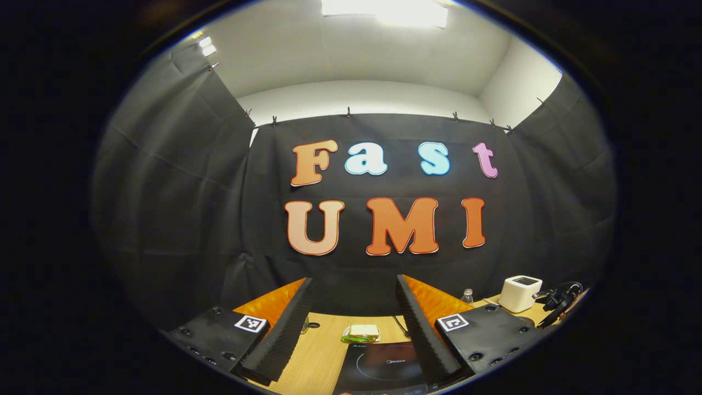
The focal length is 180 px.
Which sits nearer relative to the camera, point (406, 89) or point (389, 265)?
point (389, 265)

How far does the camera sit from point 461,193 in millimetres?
756

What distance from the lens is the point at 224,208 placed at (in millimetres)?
674

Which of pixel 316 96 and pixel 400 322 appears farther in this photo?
pixel 316 96

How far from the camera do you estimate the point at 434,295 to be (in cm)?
9.6

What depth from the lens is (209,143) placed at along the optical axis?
55.9 centimetres

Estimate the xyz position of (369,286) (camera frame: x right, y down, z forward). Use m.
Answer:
(0.093, 0.481, 0.742)

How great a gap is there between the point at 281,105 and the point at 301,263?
6.294 feet

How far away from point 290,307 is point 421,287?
9.9 centimetres

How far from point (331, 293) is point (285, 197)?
0.610 m

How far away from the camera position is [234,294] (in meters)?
0.568

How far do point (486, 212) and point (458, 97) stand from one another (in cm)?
202.0

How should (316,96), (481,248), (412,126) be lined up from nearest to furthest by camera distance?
(481,248) < (412,126) < (316,96)

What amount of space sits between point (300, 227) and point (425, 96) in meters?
2.130

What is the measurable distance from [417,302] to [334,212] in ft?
2.381

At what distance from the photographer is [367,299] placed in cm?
72.5

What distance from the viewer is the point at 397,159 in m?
0.852

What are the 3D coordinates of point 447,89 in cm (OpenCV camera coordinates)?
(135.5, -173.7, 166.3)

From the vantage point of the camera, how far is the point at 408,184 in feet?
2.641

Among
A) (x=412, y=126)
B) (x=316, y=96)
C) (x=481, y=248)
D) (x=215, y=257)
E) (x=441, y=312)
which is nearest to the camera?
(x=441, y=312)

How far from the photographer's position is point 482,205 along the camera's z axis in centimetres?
72.5

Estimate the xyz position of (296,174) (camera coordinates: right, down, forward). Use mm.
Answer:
(-287, -149, 887)

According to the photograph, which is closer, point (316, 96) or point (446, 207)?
point (446, 207)
